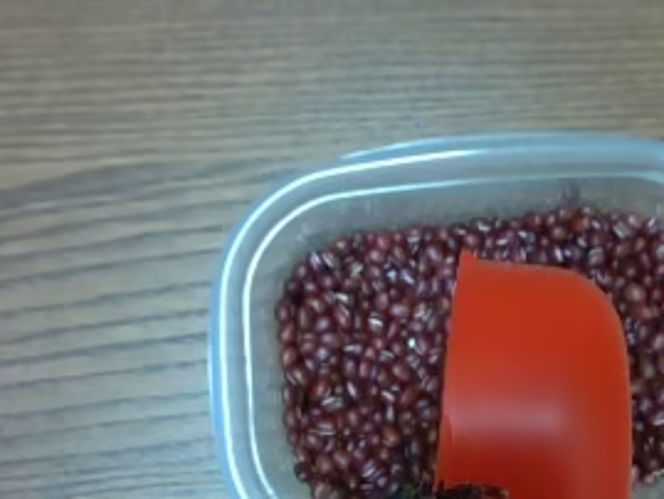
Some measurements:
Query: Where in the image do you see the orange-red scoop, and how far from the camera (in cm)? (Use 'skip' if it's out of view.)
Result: <531, 418>, 12 centimetres
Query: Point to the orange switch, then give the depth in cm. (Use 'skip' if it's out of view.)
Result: skip
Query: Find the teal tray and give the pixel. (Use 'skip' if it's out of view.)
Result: skip
